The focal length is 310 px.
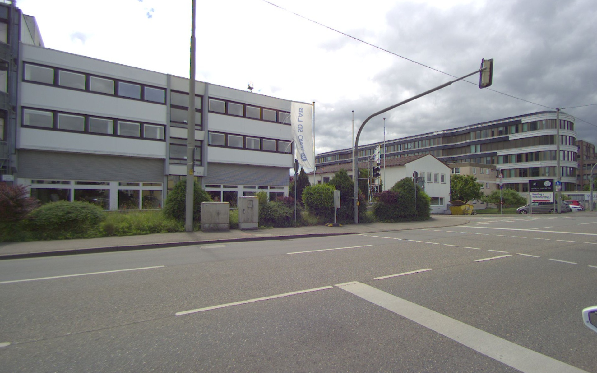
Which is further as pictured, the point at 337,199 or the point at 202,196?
the point at 337,199

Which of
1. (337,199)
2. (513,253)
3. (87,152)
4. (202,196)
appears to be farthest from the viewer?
(87,152)

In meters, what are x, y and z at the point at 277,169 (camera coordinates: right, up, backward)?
(-2.98, 2.32, -38.44)

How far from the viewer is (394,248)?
27.2ft

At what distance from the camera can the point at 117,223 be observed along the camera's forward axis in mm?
11096

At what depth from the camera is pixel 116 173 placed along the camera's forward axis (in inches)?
1130

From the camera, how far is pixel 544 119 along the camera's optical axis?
7040 centimetres

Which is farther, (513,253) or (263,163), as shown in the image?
(263,163)

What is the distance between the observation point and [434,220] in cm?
1817

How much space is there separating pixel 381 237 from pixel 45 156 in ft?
94.8

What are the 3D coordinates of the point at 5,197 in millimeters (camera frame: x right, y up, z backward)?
(-9313, -258, -9664)

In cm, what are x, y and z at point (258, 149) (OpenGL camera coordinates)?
(-500, 441, -3604)

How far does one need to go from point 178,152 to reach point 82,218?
26.5 meters

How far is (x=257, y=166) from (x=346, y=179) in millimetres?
21379

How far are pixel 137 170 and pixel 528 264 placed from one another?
31.3 metres

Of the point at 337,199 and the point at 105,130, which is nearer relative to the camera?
the point at 337,199

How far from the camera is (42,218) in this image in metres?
10.2

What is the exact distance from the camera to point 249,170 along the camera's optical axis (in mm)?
36314

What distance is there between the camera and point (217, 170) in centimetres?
3415

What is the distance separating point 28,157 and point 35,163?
0.67 m

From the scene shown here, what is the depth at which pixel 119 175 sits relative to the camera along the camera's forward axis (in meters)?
28.8

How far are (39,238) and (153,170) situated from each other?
2246cm

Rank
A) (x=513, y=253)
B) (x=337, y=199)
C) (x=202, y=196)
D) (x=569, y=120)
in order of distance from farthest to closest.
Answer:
(x=569, y=120), (x=337, y=199), (x=202, y=196), (x=513, y=253)
